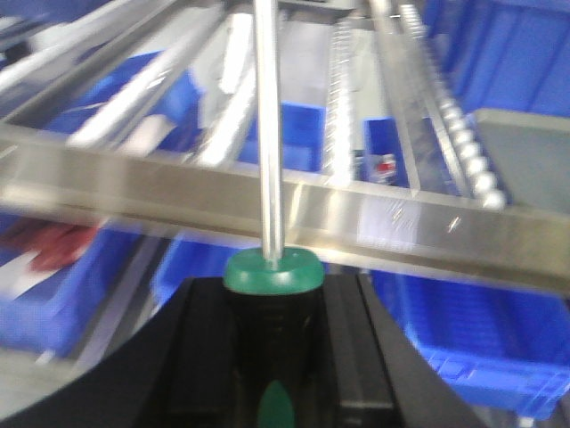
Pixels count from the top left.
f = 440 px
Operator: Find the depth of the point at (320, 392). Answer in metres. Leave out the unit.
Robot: 0.085
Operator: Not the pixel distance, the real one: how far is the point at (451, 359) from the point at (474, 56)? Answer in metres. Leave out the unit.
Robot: 0.479
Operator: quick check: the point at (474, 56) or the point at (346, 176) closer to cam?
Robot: point at (346, 176)
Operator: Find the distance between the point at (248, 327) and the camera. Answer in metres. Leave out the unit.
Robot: 0.096
